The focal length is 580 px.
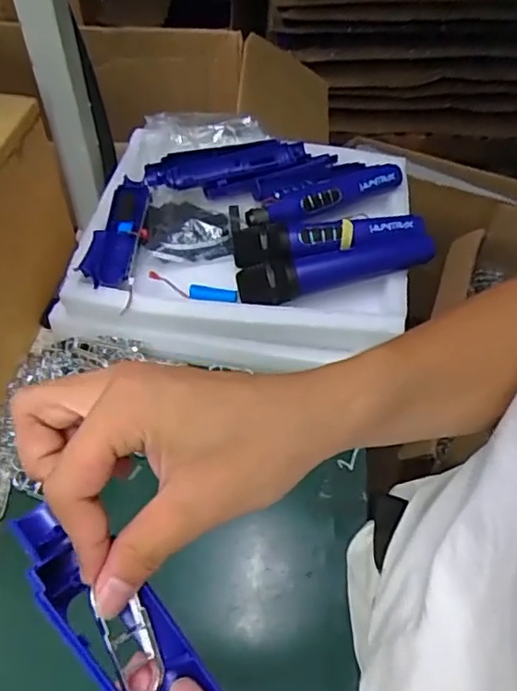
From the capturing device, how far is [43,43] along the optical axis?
596mm

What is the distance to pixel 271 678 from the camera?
18.29 inches

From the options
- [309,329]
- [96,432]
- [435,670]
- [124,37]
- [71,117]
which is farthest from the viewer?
[124,37]

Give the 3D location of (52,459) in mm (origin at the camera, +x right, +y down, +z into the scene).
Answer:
(-87, 48, 243)

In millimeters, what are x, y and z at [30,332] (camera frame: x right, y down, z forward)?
(-266, -16, 673)

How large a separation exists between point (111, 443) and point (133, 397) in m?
0.019

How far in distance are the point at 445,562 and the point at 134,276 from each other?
0.417 m

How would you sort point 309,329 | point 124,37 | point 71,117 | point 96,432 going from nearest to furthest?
1. point 96,432
2. point 309,329
3. point 71,117
4. point 124,37

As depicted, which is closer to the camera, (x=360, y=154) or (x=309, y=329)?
(x=309, y=329)

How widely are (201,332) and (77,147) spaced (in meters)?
0.290

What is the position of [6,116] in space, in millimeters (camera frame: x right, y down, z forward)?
(-256, -232, 587)

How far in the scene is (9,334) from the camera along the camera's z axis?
2.072 ft

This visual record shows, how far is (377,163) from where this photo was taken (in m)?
0.720

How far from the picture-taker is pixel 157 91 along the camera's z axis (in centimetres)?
142.5

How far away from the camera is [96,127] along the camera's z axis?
2.305 ft

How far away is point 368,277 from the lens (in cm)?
60.0

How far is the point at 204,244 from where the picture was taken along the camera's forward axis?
0.637 metres

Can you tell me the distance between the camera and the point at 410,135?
2091 mm

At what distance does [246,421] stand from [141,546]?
6.4cm

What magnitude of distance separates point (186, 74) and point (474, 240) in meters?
0.799

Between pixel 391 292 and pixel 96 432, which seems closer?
pixel 96 432

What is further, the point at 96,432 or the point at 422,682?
the point at 422,682

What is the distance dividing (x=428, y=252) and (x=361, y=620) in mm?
357
